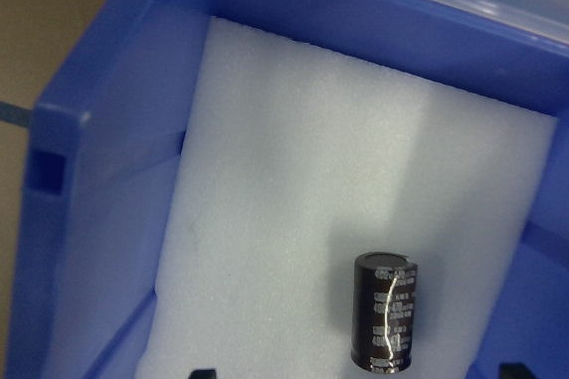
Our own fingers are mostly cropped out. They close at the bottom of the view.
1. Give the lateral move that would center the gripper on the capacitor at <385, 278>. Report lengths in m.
right 0.020 metres
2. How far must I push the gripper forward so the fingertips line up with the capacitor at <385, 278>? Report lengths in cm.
approx. 7.3 centimetres
